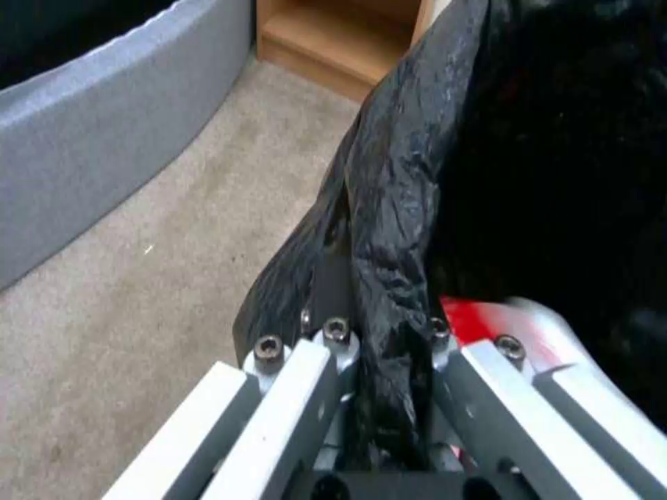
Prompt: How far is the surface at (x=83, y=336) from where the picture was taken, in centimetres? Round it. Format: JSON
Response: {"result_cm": 47}

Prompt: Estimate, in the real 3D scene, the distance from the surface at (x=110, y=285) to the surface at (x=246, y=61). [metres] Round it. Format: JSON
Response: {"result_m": 0.56}

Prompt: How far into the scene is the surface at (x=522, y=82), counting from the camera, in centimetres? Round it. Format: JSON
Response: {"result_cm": 18}

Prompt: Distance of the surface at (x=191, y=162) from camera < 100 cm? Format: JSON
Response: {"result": true}

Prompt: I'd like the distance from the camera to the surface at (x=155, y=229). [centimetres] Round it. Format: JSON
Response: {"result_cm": 57}

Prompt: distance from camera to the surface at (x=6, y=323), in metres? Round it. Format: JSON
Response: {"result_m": 0.46}

